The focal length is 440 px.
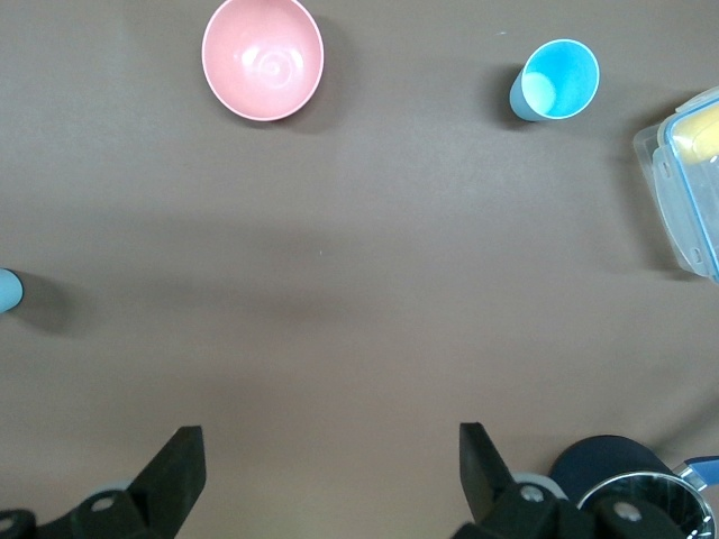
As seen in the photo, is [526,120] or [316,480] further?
[316,480]

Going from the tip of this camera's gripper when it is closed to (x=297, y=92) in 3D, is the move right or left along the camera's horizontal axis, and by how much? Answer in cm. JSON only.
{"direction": "left", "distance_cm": 6.5}

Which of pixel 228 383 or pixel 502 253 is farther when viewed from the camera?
pixel 228 383

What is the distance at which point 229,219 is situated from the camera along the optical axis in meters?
0.555

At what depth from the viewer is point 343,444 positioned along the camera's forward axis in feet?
1.993

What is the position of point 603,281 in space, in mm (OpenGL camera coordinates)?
(305, -13, -545)

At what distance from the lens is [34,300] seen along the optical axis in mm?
591

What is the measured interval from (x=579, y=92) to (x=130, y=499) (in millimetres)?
517

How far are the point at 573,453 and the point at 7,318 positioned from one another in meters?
0.796

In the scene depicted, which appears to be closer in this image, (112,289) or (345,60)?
(345,60)

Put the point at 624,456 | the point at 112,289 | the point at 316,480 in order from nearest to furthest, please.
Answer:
the point at 624,456, the point at 112,289, the point at 316,480

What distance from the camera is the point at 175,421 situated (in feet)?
2.017

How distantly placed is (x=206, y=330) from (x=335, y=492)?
11.68 inches

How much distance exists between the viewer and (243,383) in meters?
0.598

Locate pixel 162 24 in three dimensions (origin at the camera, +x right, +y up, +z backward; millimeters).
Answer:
(-239, 296, -515)

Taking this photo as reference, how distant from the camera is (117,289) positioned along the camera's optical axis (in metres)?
0.581

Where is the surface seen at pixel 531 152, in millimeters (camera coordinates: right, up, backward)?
(204, 144, -521)

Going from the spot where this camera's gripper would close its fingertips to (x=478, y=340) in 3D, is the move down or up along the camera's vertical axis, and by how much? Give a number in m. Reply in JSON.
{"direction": "down", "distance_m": 0.031}

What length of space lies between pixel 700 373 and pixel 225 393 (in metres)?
0.634

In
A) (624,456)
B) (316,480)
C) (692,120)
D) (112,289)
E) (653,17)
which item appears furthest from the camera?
(316,480)

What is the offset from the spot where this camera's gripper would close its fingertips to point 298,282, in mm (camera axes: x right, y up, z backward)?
(-72, 45, -402)

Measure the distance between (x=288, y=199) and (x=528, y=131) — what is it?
0.994ft

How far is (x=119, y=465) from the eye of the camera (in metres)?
0.634

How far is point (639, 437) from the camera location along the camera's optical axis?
58.3 cm

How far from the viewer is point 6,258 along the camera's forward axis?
0.581 m

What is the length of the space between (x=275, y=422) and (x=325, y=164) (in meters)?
0.359

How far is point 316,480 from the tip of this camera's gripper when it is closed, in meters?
0.519
